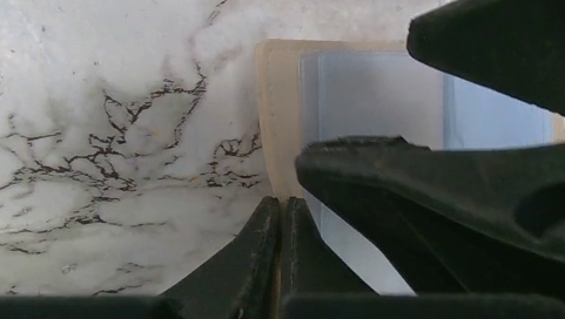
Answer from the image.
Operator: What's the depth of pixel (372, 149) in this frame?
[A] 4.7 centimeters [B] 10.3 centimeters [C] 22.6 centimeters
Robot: [B] 10.3 centimeters
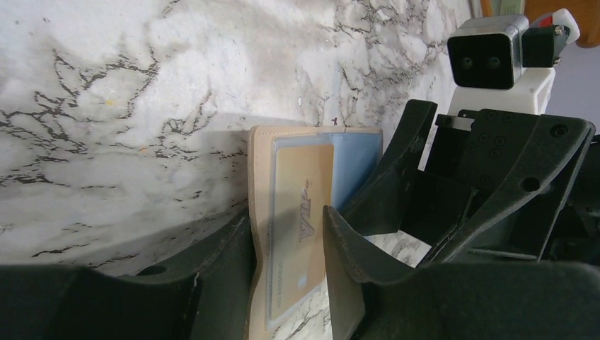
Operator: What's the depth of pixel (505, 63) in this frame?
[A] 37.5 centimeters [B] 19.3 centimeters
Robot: [B] 19.3 centimeters
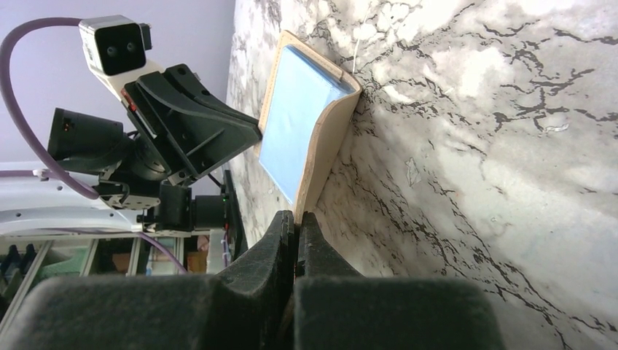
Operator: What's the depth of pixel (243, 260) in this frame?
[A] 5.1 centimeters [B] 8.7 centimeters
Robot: [B] 8.7 centimeters
